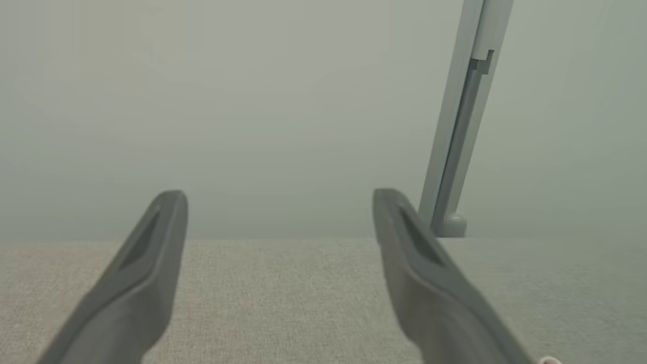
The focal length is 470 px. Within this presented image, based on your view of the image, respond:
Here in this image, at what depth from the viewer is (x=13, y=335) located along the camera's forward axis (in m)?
0.26

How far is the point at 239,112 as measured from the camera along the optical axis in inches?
24.03

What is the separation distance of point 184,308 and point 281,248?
10.9 cm

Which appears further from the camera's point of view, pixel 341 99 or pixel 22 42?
pixel 341 99

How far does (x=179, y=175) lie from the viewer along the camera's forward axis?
24.55 inches

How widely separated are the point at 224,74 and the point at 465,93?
1.143ft

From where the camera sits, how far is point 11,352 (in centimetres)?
24.7

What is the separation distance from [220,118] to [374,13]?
0.791ft

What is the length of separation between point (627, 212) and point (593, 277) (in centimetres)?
52.1

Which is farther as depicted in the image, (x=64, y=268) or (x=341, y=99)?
(x=341, y=99)

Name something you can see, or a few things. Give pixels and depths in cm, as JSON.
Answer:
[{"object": "pale metal post", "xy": [488, 26], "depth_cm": 65.5}]

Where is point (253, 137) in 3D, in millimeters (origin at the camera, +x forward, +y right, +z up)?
(629, -94, 60)

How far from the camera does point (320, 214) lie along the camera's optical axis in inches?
27.66

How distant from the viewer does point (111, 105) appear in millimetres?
566

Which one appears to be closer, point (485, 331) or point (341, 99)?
point (485, 331)

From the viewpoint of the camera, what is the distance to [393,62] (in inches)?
24.97

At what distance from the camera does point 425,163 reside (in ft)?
2.33

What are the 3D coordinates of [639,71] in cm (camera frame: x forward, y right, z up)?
(72.4, 47.8, 16.7)
